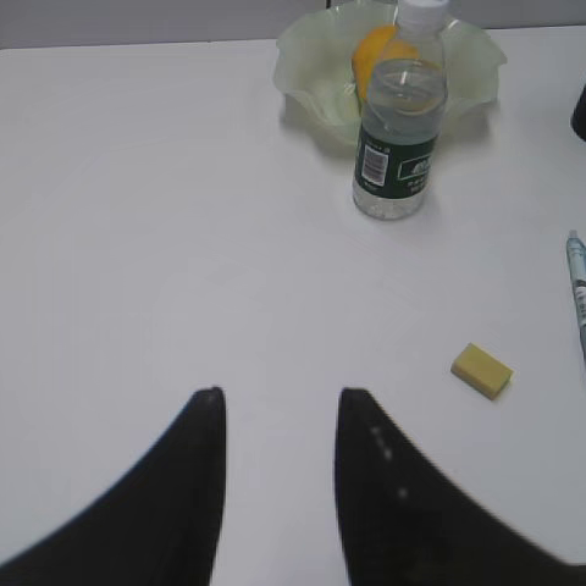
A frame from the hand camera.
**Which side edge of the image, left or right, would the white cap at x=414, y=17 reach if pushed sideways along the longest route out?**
Left.

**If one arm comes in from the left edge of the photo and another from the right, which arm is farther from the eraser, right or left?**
Left.

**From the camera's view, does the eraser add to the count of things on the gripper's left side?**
No.

